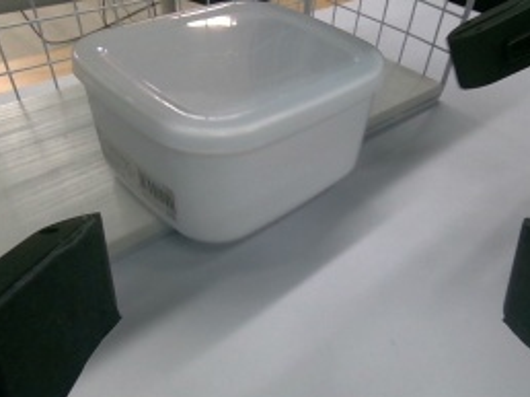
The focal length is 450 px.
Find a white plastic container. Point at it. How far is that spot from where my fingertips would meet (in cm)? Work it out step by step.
Where the fingertips would meet: pixel (319, 255), depth ≈ 11.2 cm
White plastic container: pixel (259, 128), depth ≈ 17.5 cm
Forward = object depth - fingertip depth = 17.5 - 11.2 = 6.3 cm
Right of the fingertips ≈ -1.8 cm
Down from the fingertips ≈ -4.8 cm
Distance = √(forward² + right² + down²) = √(6.3² + (-1.8)² + (-4.8)²) = 8.1 cm
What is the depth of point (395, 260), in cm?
23.3
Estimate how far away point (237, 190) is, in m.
0.194
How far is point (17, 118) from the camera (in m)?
0.277
